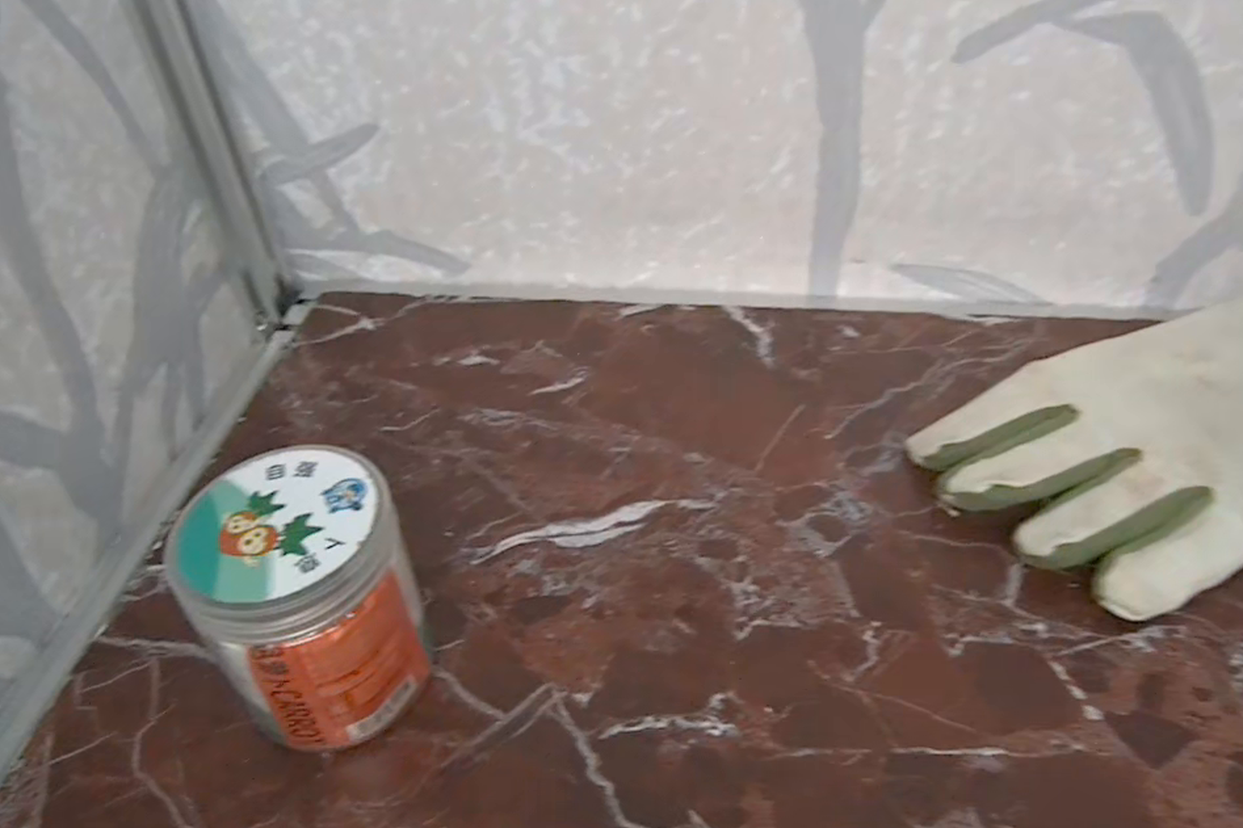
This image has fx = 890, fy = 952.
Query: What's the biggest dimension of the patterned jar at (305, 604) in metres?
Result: 0.115 m
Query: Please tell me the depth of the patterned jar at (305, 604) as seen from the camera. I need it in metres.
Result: 0.311 m
